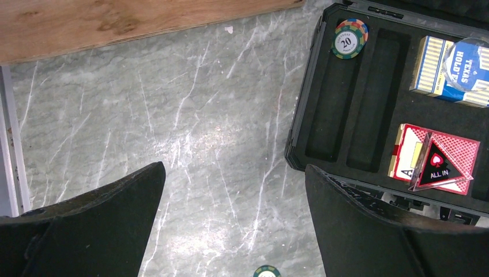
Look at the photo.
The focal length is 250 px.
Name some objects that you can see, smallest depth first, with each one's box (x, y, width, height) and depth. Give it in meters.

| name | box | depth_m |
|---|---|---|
| black triangular all-in marker | [419, 143, 43, 43] | 0.281 |
| red playing card deck | [389, 124, 90, 71] | 0.281 |
| clear plastic disc | [442, 38, 47, 54] | 0.282 |
| black poker case | [285, 0, 204, 216] | 0.300 |
| green poker chip | [332, 25, 34, 34] | 0.303 |
| brown wooden board | [0, 0, 303, 64] | 0.343 |

